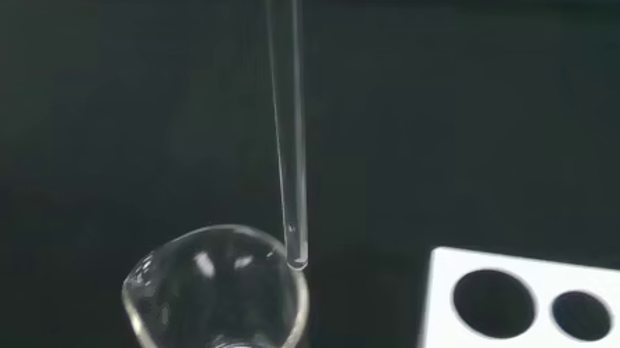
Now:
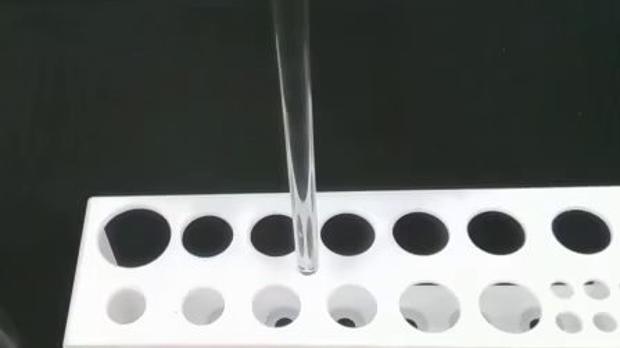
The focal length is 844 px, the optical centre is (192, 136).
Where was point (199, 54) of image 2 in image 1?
[494, 87]
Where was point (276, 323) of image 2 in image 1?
out of view
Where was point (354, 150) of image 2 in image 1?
out of view
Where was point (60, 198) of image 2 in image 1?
[342, 226]
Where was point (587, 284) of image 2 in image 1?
out of view
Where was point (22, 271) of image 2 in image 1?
hidden
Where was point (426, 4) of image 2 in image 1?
out of view
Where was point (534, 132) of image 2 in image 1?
out of view
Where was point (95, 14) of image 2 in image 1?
[374, 28]
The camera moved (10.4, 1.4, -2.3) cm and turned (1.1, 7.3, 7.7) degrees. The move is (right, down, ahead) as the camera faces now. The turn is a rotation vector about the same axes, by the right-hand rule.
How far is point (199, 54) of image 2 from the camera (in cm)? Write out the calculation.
Same point in image 1: (494, 87)
Lens distortion: small
Without the rotation = (494, 87) rotated by (-1.1, -7.3, -7.7) degrees = (370, 73)
Disparity in x = 370 - 199 = 171 px
Pixels from centre = 370 - 192 = 178 px
Depth = (focal length · move right - pixels from centre · move ahead) / disparity = (844 · 10.4 - 178 · (-2.3)) / 171 = (8777.6 - (-409.4)) / 171 = 9187 / 171 = 53.7 cm
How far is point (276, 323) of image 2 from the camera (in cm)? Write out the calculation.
Same point in image 1: out of view, so can't triangulate
Estimated depth ≈ 33.8 cm
